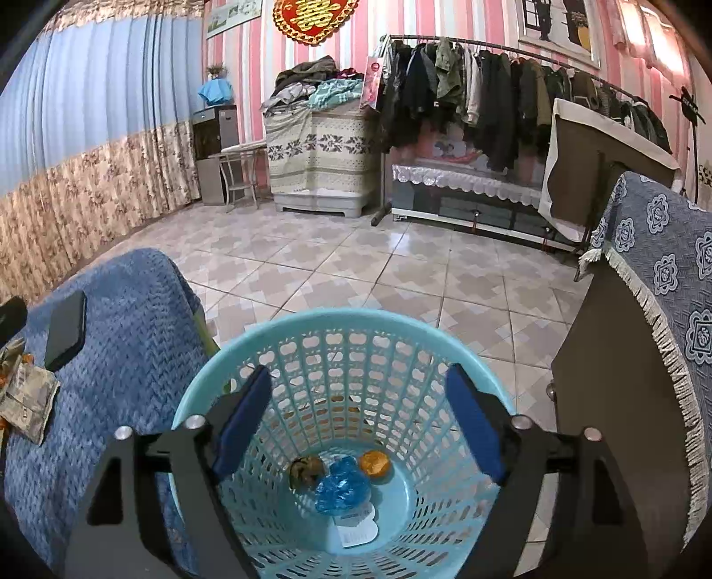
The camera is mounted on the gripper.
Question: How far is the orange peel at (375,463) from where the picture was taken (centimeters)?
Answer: 31.7 cm

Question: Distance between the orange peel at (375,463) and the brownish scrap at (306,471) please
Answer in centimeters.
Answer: 9.3 cm

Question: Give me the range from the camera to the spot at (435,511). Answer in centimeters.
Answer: 21.6 cm

